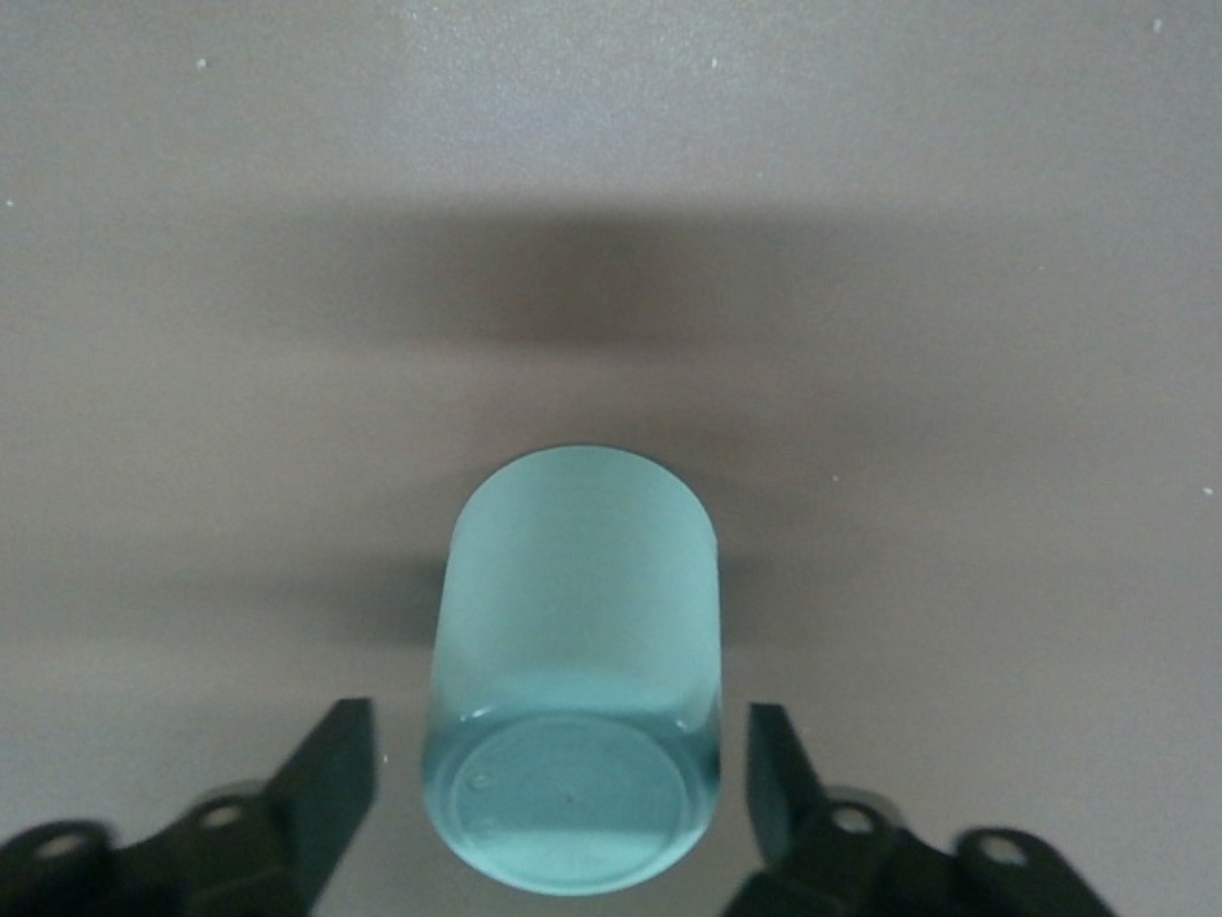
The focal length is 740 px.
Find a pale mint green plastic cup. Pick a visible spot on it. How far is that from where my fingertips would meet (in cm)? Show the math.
Where the fingertips would meet: pixel (567, 730), depth: about 16.4 cm
Pale mint green plastic cup: pixel (575, 702), depth: about 12.5 cm
Forward = object depth - fingertip depth = 12.5 - 16.4 = -3.9 cm
Right of the fingertips: about 0.4 cm
Down from the fingertips: about -1.9 cm
Total distance = sqrt(forward^2 + right^2 + down^2) = sqrt((-3.9)^2 + 0.4^2 + (-1.9)^2) = 4.4 cm
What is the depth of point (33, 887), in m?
0.094
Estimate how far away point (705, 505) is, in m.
0.201
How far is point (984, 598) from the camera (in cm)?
21.3
